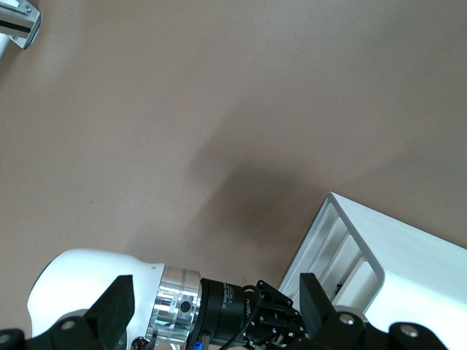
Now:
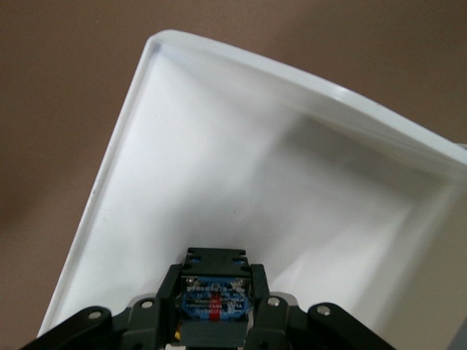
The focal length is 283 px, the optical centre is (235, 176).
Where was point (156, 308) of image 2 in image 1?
on the gripper
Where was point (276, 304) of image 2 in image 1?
on the gripper
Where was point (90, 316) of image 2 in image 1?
on the gripper
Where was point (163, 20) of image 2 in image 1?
[244, 127]
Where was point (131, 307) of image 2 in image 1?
on the gripper
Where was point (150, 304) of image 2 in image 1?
on the gripper
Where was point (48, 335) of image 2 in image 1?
on the gripper
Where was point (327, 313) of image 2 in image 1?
on the gripper
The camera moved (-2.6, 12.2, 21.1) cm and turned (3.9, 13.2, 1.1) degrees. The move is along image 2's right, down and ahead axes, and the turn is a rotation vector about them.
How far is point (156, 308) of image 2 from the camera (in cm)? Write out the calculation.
Same point in image 1: it moves with the camera, so can't triangulate
Depth by eye ≈ 11.3 cm
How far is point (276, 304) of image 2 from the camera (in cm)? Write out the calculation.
Same point in image 1: it moves with the camera, so can't triangulate
Depth by eye ≈ 11.4 cm
